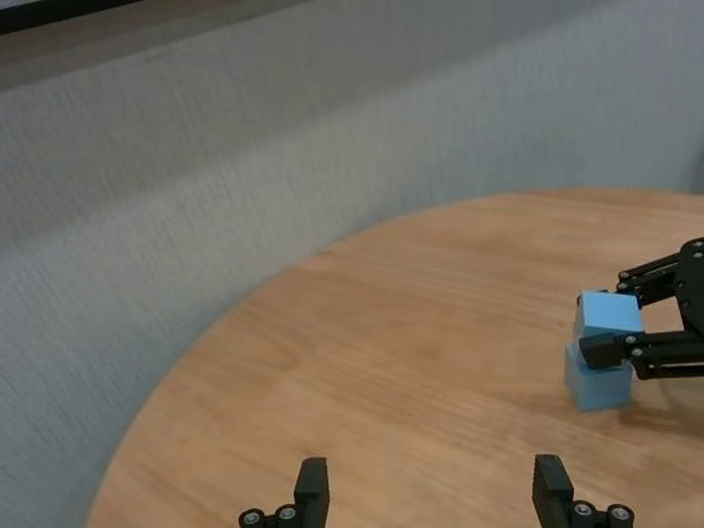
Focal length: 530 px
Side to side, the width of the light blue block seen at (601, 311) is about 0.034 m.
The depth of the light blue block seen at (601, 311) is 0.291 m.
